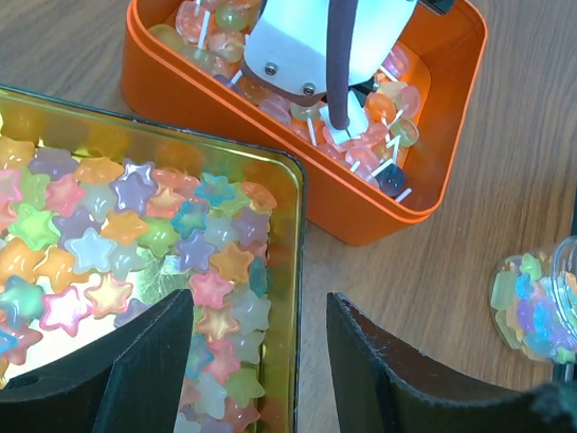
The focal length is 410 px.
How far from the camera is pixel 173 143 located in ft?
0.626

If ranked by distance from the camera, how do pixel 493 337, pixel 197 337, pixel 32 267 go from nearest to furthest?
pixel 32 267 → pixel 197 337 → pixel 493 337

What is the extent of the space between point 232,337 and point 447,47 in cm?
26.8

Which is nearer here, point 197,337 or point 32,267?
point 32,267

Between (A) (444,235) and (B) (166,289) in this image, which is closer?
(B) (166,289)

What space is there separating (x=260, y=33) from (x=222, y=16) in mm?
115

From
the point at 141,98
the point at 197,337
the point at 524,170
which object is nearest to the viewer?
the point at 197,337

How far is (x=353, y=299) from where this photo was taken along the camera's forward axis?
0.820 feet

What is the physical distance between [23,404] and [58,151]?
172 millimetres

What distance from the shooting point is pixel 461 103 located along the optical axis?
0.865ft

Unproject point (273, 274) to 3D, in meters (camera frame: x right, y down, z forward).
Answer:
(-0.008, 0.030, 0.211)

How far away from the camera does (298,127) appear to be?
264 millimetres

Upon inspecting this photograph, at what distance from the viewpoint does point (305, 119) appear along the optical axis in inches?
10.53

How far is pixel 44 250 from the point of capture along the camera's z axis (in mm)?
178

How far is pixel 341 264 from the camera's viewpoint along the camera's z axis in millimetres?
254

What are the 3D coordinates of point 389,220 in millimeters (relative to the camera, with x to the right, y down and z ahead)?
(54, 2, 221)

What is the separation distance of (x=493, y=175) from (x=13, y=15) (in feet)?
1.132

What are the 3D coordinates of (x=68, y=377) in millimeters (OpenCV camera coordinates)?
(-40, 29, 73)

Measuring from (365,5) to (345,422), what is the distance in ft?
0.514

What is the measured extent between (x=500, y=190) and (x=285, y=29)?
0.252 metres

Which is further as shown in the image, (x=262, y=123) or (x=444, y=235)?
(x=444, y=235)

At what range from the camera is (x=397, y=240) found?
278 millimetres

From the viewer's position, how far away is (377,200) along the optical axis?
0.211 metres
